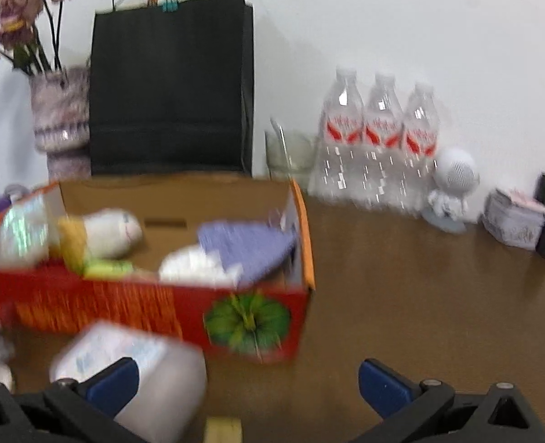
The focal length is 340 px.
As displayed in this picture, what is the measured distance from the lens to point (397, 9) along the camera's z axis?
0.45 metres

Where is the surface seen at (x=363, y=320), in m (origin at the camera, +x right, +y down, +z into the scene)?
(0.083, 0.086, 0.285)

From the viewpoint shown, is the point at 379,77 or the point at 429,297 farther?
the point at 379,77

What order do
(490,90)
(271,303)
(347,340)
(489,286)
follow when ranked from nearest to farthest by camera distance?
1. (271,303)
2. (347,340)
3. (489,286)
4. (490,90)

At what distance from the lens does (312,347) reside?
250 mm

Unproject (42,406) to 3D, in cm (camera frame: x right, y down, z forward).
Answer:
(-6.0, 4.6, 6.3)

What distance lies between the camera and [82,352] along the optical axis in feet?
0.56

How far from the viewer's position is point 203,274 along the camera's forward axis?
259 mm

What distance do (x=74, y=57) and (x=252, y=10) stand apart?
0.36 metres

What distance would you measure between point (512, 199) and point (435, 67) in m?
0.26

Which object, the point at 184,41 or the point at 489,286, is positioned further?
the point at 184,41

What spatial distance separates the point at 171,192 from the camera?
0.41m

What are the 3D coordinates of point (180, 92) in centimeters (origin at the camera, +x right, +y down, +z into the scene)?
(-12.6, -18.9, 44.8)

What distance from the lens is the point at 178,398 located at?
15.7cm

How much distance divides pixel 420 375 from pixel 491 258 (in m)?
0.30

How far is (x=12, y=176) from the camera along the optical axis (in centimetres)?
65.7

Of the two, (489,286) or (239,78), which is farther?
(239,78)

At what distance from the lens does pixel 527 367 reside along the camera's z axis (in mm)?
229

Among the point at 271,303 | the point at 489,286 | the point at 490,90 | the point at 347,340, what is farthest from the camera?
the point at 490,90

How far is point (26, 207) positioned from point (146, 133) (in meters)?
0.28

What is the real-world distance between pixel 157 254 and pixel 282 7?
43.9 cm

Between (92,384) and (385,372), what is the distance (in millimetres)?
100

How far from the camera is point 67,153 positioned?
0.51m
